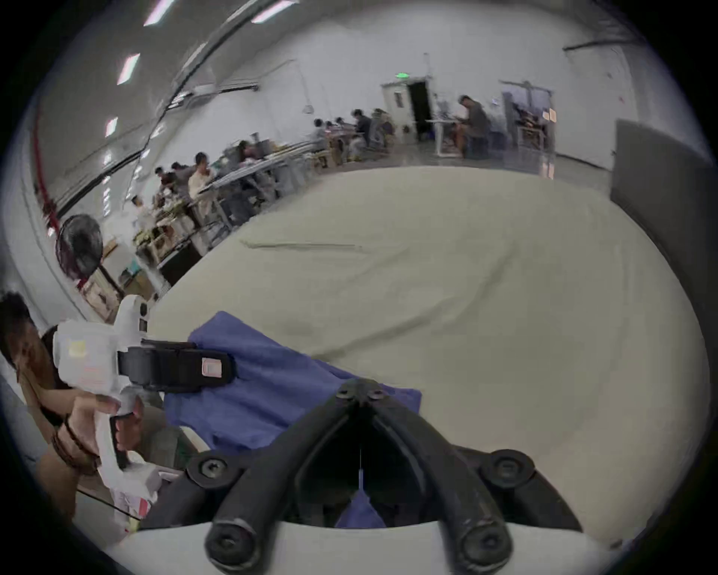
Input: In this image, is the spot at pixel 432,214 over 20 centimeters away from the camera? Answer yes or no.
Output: Yes.
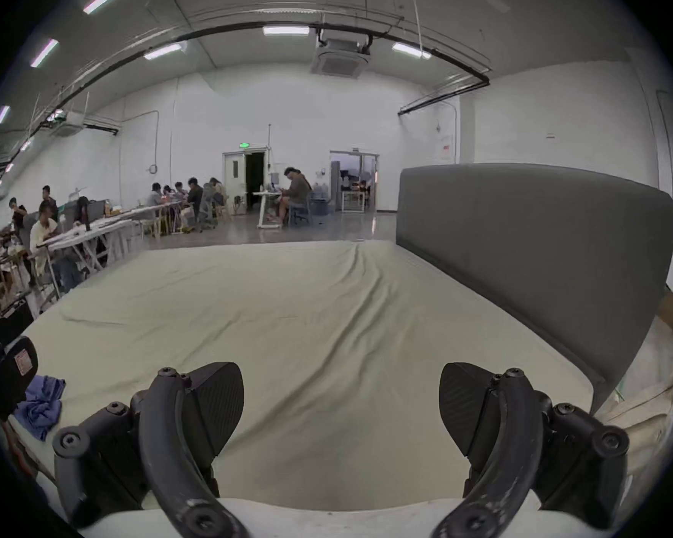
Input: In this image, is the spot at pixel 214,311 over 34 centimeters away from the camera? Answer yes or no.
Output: Yes.
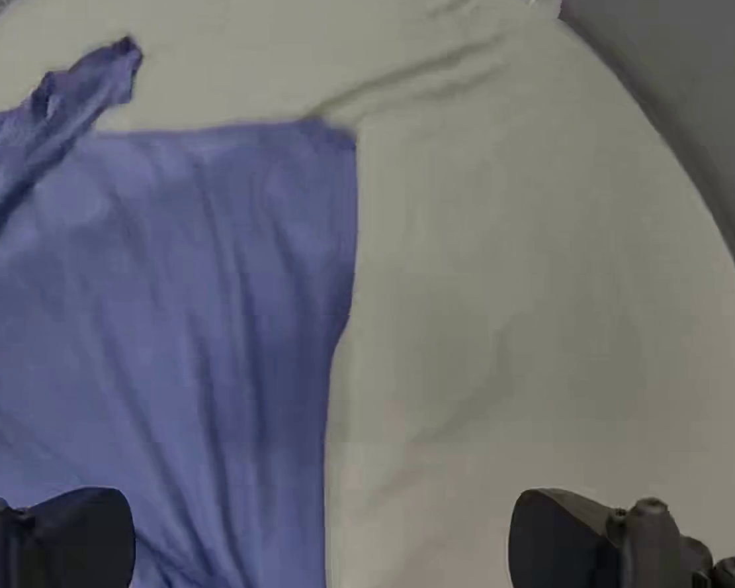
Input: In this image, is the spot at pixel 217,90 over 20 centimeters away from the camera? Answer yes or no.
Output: Yes.
